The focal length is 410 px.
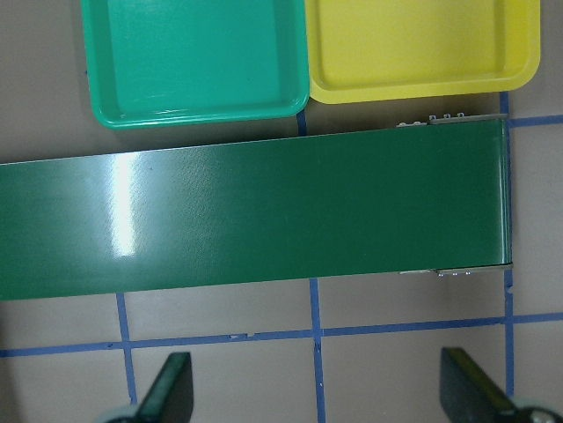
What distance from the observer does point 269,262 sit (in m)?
0.44

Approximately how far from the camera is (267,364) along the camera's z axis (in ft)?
1.73

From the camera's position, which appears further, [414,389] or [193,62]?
[414,389]

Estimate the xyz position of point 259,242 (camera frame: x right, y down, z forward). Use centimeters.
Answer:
(-2.6, 3.3, 43.6)

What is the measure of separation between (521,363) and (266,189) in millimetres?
394

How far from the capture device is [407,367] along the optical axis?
520 mm

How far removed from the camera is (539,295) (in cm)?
50.3

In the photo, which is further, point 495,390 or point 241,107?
point 241,107

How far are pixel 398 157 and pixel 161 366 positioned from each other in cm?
39.3

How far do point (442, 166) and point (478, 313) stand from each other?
0.21m

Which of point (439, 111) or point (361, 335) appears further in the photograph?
point (361, 335)

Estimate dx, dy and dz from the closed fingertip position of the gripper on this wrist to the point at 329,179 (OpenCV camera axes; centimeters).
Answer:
(3.6, -9.1, 26.6)

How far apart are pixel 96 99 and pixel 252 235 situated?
0.24 meters

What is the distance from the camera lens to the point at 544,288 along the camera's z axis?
1.648ft

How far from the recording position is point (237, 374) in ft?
1.74

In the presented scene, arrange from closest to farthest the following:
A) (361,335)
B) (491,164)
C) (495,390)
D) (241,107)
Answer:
1. (495,390)
2. (491,164)
3. (241,107)
4. (361,335)

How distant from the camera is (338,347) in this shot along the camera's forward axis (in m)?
0.52

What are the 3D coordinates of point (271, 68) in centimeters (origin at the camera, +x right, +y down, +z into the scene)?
(-1.4, -16.6, 47.5)

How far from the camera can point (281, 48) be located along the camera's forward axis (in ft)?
1.54

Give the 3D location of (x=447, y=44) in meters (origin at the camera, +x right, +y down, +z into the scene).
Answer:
(0.188, -0.191, 0.468)

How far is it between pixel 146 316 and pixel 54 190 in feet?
0.63

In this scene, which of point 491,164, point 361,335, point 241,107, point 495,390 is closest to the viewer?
point 495,390

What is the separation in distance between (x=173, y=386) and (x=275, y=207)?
31.4 cm

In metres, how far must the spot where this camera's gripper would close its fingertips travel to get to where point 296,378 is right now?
0.40

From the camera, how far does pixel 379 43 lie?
0.47 meters

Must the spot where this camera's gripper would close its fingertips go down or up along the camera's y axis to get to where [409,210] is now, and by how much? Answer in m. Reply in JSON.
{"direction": "up", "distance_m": 0.059}

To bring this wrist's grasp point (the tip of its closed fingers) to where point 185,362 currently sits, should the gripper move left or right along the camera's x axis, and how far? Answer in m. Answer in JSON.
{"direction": "left", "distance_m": 0.045}
